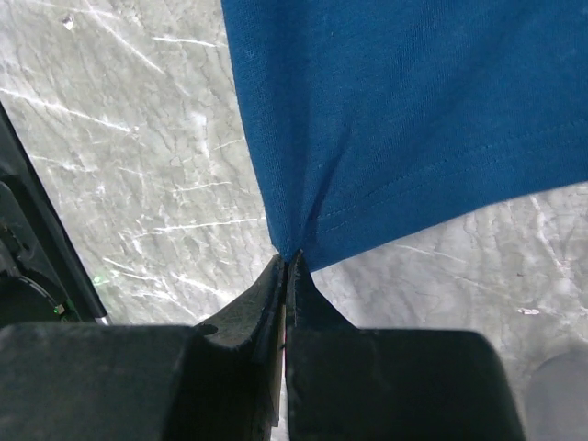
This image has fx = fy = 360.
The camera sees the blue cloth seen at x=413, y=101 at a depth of 0.144 m.
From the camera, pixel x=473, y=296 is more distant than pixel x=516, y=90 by 0.041 m.
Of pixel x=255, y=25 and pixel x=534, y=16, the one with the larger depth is pixel x=255, y=25.
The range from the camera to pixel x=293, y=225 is 0.163 m.
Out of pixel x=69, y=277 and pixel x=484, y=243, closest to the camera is pixel x=484, y=243.
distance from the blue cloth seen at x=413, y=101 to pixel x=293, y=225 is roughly 0.072 m
